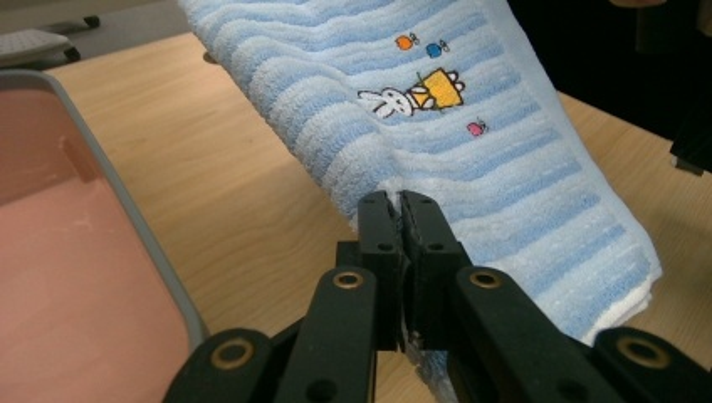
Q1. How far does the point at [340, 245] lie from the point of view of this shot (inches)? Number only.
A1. 3.6

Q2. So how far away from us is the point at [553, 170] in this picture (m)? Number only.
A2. 0.178

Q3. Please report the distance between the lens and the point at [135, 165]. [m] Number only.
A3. 0.306

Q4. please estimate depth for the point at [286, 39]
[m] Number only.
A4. 0.180

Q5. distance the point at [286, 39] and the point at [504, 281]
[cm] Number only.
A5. 15.9

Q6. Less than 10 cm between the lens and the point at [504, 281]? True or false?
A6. true

